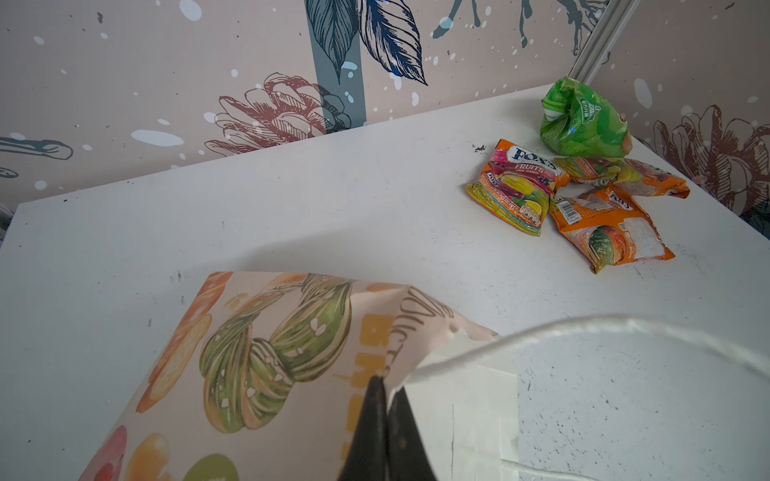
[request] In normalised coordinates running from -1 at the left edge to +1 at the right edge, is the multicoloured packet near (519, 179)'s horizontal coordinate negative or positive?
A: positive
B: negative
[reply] A
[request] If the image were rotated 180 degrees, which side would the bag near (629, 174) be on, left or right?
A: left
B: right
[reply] A
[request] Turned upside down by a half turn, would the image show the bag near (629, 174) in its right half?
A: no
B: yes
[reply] A
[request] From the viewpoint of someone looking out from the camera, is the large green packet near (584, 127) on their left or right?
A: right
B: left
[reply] A
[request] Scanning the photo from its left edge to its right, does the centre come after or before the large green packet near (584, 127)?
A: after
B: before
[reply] B
